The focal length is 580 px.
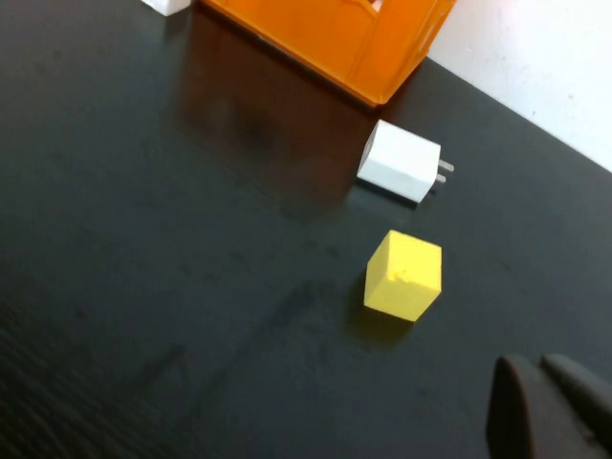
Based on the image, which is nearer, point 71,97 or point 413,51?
point 71,97

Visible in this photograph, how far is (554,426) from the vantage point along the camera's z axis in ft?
0.289

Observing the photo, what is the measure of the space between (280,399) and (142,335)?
79 millimetres

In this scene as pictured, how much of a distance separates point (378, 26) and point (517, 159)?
0.587 feet

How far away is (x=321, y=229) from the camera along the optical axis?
39.1 cm

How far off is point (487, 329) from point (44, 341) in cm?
26.7

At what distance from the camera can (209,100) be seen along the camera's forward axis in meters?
0.432

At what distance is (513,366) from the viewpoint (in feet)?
0.356

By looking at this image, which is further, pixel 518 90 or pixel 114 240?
pixel 518 90

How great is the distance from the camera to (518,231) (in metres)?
0.462

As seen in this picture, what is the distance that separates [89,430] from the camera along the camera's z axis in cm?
26.5

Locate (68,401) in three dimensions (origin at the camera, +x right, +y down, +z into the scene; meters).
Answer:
(-0.109, 0.073, 0.270)

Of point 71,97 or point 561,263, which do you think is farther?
point 561,263

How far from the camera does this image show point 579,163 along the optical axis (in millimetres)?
560

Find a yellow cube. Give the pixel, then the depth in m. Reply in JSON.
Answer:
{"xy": [404, 273], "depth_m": 0.340}

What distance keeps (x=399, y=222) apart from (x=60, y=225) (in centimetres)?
22.6

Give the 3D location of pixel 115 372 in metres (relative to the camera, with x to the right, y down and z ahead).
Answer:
(-0.092, 0.064, 0.285)

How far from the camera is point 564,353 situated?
39.6 centimetres
